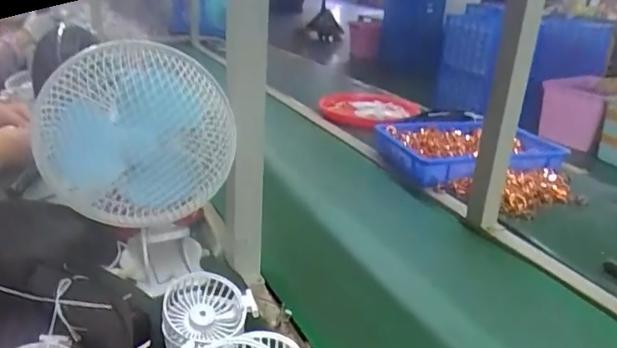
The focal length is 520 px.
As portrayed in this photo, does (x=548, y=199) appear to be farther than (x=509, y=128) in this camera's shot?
Yes

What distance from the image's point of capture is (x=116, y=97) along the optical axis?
21.09 inches

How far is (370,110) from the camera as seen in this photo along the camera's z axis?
1.537m

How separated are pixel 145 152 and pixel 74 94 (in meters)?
0.094

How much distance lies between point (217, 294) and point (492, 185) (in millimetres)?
494

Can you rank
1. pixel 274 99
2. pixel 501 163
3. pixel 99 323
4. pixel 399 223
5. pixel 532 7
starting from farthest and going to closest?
pixel 274 99
pixel 399 223
pixel 501 163
pixel 532 7
pixel 99 323

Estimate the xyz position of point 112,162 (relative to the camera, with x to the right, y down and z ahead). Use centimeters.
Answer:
(-21.6, -1.2, 56.8)

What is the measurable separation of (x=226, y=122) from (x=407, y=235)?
17.92 inches

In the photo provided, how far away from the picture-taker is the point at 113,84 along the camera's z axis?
0.536m

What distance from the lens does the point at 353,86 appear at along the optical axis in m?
1.814

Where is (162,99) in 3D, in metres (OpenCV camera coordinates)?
(-0.156, -0.080, 0.551)

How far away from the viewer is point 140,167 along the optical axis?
56.5cm

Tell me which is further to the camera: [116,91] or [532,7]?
[532,7]

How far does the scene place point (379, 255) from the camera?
3.269 feet

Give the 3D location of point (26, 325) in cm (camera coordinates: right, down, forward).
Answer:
(-29.1, 15.7, 53.4)

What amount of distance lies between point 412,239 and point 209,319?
1.488 feet

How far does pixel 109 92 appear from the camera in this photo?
534 millimetres

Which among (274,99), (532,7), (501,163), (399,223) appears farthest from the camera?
(274,99)

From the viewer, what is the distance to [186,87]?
560mm

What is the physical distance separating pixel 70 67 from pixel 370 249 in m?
0.657

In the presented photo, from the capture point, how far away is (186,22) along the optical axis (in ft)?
8.416

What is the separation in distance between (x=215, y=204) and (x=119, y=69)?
15.41 inches
